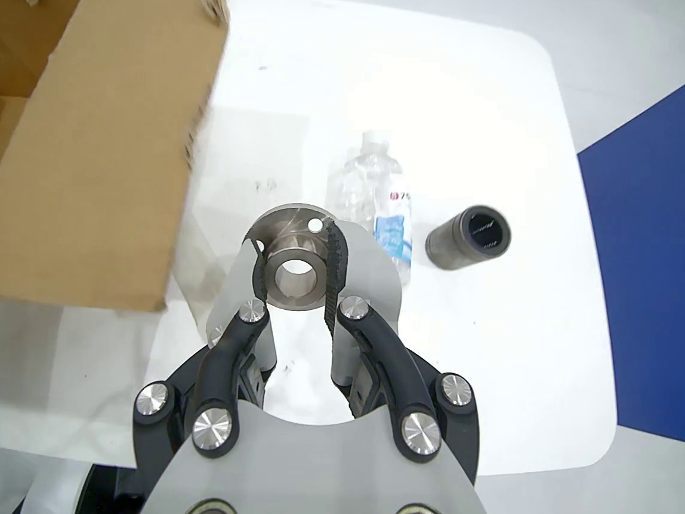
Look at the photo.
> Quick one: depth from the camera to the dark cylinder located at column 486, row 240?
Estimated at 27.2 centimetres.
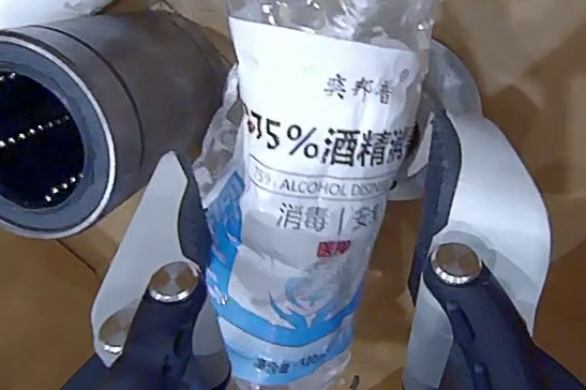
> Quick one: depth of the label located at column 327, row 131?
Estimated at 10.8 centimetres.
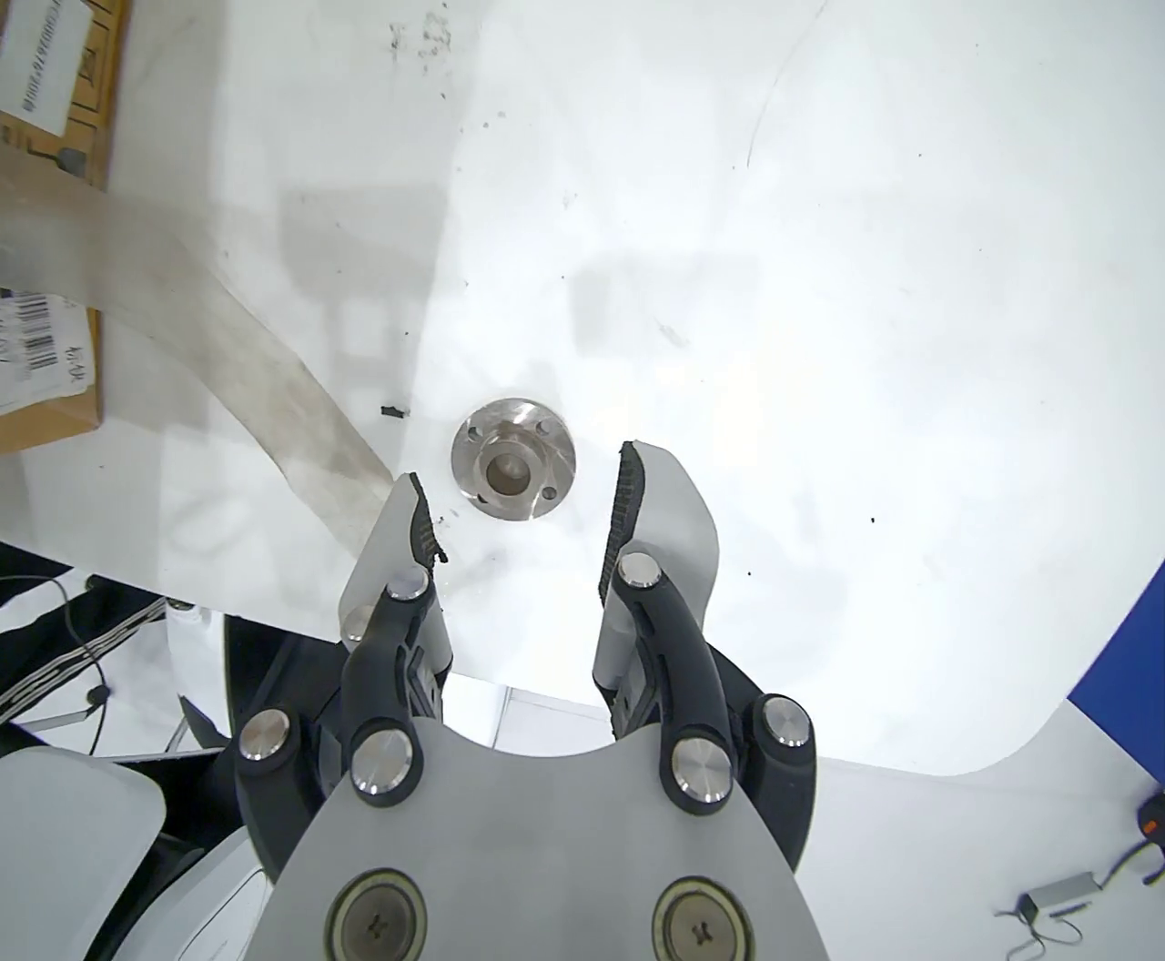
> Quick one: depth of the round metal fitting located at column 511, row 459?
Estimated at 19.2 centimetres.
